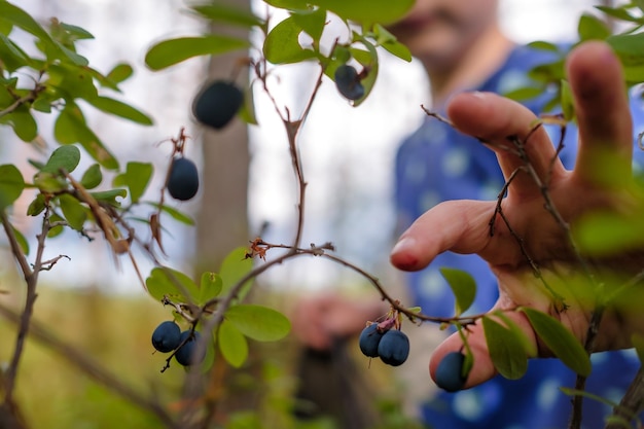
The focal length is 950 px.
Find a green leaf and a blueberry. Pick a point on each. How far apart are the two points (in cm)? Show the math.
Green leaf: pixel (190, 49), depth ≈ 18.2 cm
Blueberry: pixel (217, 104), depth ≈ 21.7 cm
Difference across the image ≈ 0.7 cm
Depth difference = 21.7 - 18.2 = 3.5 cm
Straight-line distance = √(difference across the image² + depth difference²) = √(0.7² + 3.5²) = 3.6 cm
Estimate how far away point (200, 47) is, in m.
0.181
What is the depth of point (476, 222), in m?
0.193
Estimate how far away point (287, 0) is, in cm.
17.7
